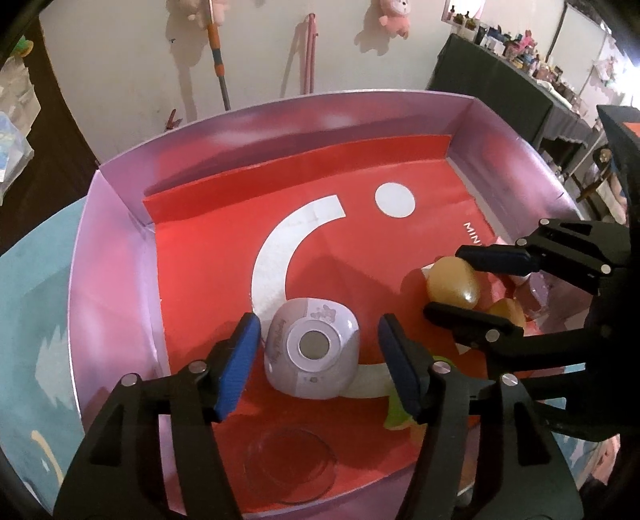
Operator: Tell me the distance from the viewpoint to the surface at (452, 259). Report lengths in cm. Roughly is fine. Leave out the unit.
Robot: 14
Operator: Along the viewing direction, how far away is the lilac gadget at (312, 353) in cm? Roughly is fine. Leave out the unit.
Robot: 11
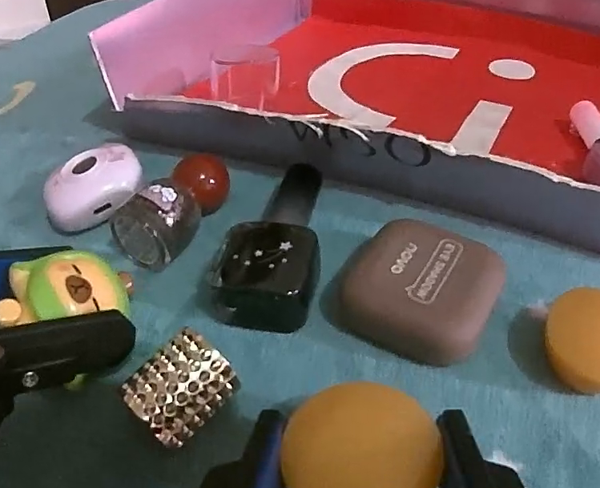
Operator: Tell me the distance from the viewpoint to the flat amber-orange round puck at (359, 457). Report lengths in cm. Roughly is fine. Leave out the unit.
Robot: 10
Operator: Along the viewing direction, how far away is the surface at (36, 312) in cm? Roughly is fine. Leave out the unit.
Robot: 14
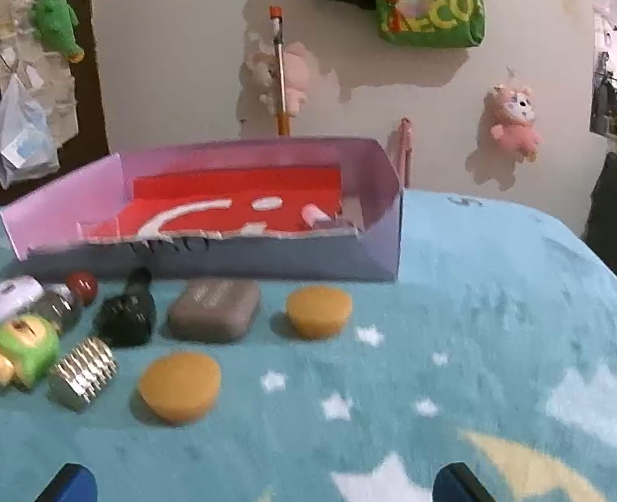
Operator: Tell me the distance from the viewpoint to the teal blanket at (496, 354). Report lengths in cm. Roughly is fine. Leave out the unit.
Robot: 20
Operator: Along the viewing direction, how far away is the grey case at (214, 311) in cm? Roughly is fine. Leave out the unit.
Robot: 21
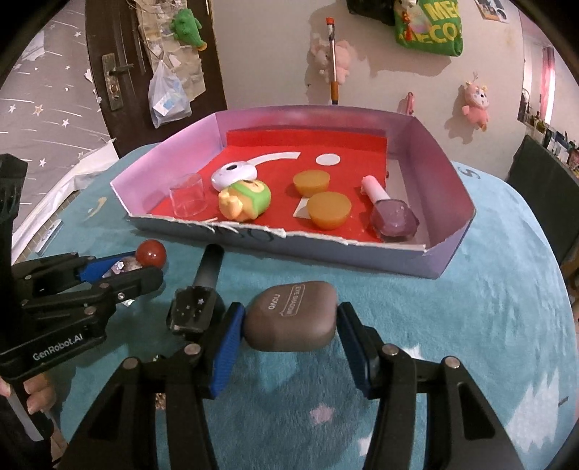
Operator: Tell me the distance from the viewpoint to the surface at (262, 330). Report lengths in cm. Roughly is fine. Leave out the unit.
Robot: 10
Operator: Along the viewing direction, how far away is the surface at (178, 153) in cm? Roughly is fine. Leave out the unit.
Robot: 26
